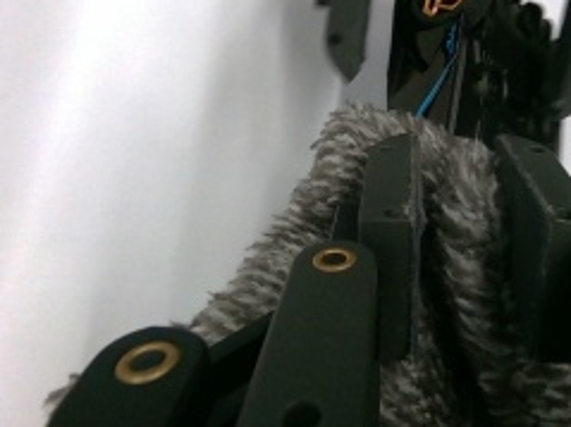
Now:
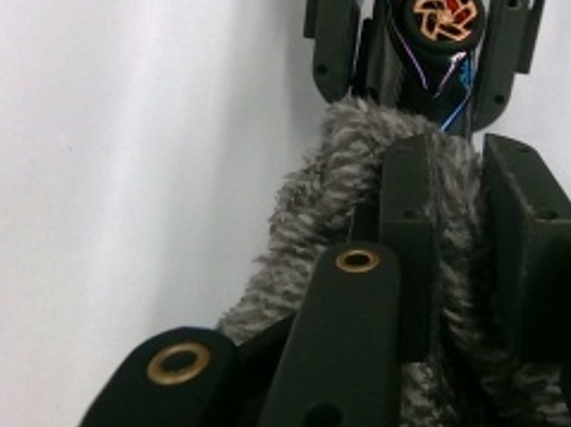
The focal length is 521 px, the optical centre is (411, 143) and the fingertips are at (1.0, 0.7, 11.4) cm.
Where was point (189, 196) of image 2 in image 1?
[150, 165]
